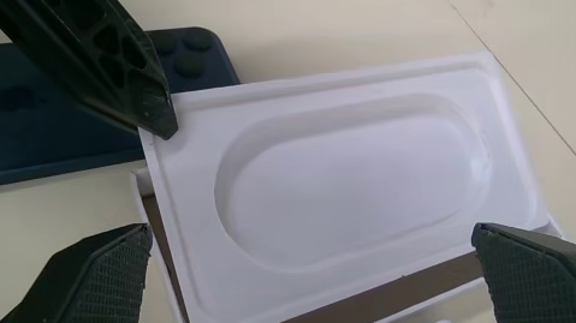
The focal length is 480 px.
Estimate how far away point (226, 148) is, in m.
0.156
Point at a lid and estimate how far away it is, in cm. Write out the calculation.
Location: (314, 190)
Opposite edges: (302, 78), (374, 288)
Span in the image = √((374 - 302)² + (288 - 78)²) = 222 px
True span ≈ 7.7 cm
Depth = focal length · true span / span in the image = 480 · 7.7 / 222 = 16.6 cm
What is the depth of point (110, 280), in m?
0.077
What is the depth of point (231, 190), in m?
0.159
